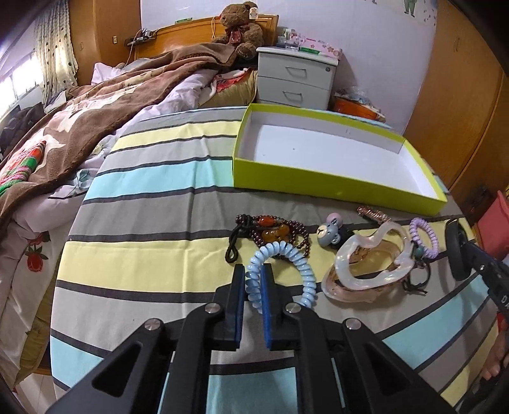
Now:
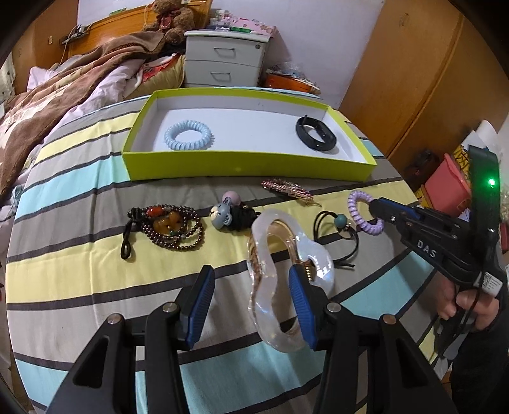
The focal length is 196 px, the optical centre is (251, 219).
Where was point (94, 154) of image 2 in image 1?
[187, 154]
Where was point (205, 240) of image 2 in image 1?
[310, 255]
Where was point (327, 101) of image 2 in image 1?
[391, 129]
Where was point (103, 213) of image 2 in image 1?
[204, 214]
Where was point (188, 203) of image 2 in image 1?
[295, 218]
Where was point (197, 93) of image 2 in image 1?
[288, 111]
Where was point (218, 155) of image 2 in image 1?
[326, 177]
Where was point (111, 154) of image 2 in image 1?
[209, 158]
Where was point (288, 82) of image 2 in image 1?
[356, 107]
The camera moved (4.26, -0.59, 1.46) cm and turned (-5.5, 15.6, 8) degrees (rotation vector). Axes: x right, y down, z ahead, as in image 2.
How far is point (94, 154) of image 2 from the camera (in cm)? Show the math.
Match in image 1: (187, 154)
Lens distortion: too large to triangulate
Depth by eye ≈ 16.9 cm
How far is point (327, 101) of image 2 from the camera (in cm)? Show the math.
Match in image 1: (391, 129)
Lens distortion: too large to triangulate
Depth by eye ≈ 120.2 cm
